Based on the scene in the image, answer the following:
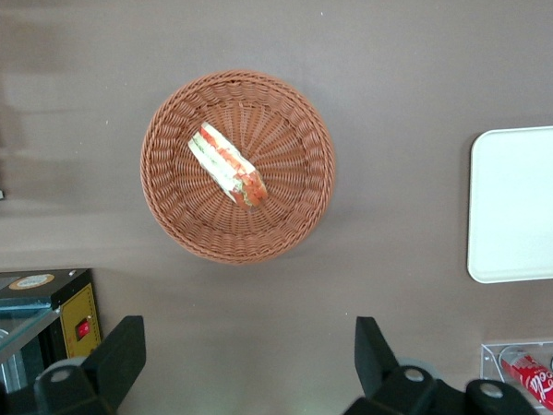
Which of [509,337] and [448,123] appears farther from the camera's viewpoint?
[509,337]

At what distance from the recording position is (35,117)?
58.0cm

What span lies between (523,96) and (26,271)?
888 mm

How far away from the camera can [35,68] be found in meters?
0.566

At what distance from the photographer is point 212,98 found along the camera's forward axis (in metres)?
0.549

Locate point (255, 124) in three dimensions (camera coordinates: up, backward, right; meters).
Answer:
(0.131, -0.570, -0.034)

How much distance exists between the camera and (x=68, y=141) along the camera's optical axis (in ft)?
1.926

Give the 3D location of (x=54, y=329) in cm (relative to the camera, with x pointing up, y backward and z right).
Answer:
(-17.6, -51.4, -32.0)

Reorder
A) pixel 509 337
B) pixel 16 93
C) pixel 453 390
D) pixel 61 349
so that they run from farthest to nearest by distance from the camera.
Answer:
pixel 509 337
pixel 16 93
pixel 61 349
pixel 453 390

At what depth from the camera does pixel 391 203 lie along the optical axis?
606 mm

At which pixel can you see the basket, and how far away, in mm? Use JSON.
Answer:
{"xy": [172, 207], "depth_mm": 573}

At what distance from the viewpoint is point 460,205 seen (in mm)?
606

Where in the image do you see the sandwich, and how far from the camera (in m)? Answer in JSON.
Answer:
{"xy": [228, 164], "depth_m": 0.487}

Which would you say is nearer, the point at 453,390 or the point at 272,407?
the point at 453,390

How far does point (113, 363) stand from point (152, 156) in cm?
46.1

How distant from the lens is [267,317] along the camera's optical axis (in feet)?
2.123

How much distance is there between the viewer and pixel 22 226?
2.018ft

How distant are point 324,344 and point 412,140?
0.393 meters

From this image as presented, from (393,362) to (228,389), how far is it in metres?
0.648
